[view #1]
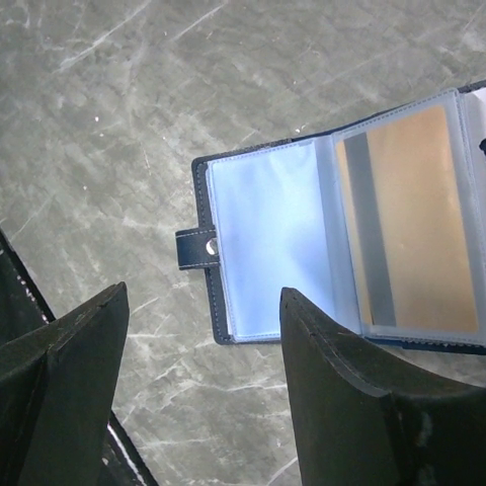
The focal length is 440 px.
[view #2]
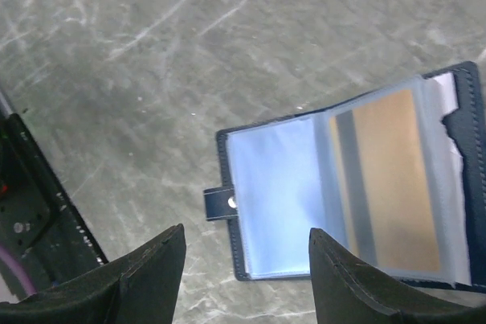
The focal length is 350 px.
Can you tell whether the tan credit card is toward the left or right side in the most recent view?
Right.
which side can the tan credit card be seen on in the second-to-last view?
Right.
